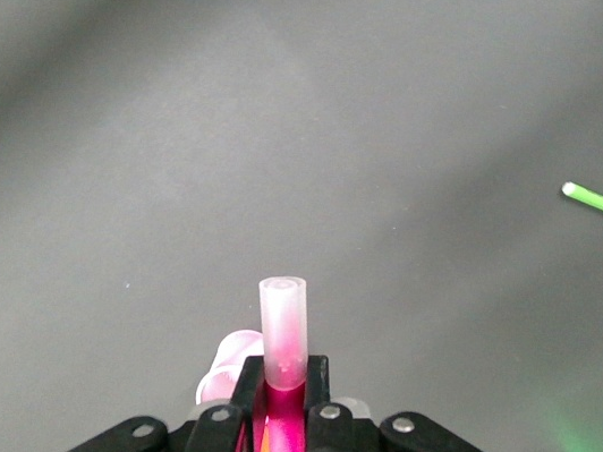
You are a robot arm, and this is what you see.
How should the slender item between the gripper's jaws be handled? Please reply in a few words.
Hold it gently but securely.

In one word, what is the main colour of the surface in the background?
Grey

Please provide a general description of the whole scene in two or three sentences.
A black gripper with visible metal screws holds a slender pink object with a frosted, translucent top. A pale pink, translucent shape is visible just behind it, and a green object with a white tip enters from the right edge. The plain background is otherwise largely empty.

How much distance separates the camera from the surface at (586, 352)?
22.4 in.

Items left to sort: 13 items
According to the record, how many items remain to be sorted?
There are 13 items left to sort.

